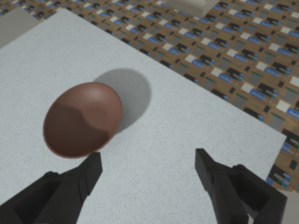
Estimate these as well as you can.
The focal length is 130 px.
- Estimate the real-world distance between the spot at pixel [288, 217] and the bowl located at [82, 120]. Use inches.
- 23.7in
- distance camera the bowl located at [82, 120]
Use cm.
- 29.3cm
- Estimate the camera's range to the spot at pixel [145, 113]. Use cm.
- 28.3cm
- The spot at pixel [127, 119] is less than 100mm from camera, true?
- nope
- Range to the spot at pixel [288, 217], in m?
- 0.356m
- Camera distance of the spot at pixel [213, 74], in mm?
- 995mm
